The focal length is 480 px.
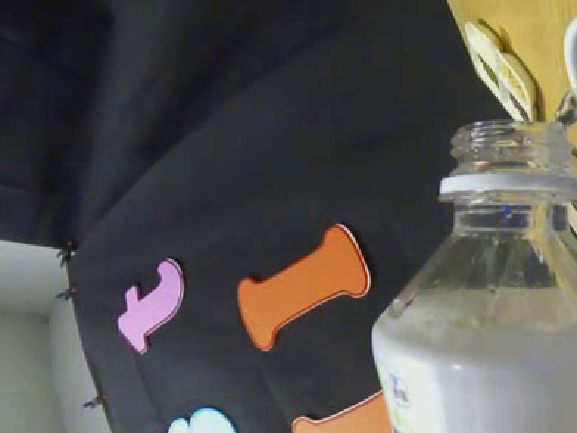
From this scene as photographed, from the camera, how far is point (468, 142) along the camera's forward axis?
0.096 metres

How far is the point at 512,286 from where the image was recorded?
80 millimetres

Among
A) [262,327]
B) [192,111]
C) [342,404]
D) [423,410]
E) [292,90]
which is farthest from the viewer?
[192,111]

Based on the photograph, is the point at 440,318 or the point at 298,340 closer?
the point at 440,318

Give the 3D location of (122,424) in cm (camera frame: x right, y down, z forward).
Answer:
(-54.3, 61.1, 123.1)

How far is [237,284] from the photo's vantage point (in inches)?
40.12

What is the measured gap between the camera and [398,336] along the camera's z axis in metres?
0.085

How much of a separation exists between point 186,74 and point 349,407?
1050 mm

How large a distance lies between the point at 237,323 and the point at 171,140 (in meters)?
0.662

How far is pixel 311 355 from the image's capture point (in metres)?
0.848

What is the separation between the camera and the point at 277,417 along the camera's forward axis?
2.821ft

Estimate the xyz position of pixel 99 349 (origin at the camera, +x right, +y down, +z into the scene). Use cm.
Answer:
(-62.7, 40.5, 137.8)

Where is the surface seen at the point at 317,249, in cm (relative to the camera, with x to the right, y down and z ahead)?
(5.5, 7.1, 91.7)

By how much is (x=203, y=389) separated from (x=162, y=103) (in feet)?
2.789

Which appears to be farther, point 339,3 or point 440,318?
point 339,3

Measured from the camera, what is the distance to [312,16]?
1174 mm

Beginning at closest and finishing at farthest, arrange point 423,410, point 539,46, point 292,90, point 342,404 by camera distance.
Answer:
point 423,410
point 539,46
point 342,404
point 292,90

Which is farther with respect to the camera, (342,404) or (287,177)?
(287,177)

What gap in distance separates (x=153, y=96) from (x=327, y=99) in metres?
0.554

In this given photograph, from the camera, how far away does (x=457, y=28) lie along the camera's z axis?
36.56 inches

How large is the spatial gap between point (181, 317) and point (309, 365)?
0.402 meters

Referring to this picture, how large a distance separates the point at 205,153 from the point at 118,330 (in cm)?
59.0

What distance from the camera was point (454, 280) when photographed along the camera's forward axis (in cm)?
8.8
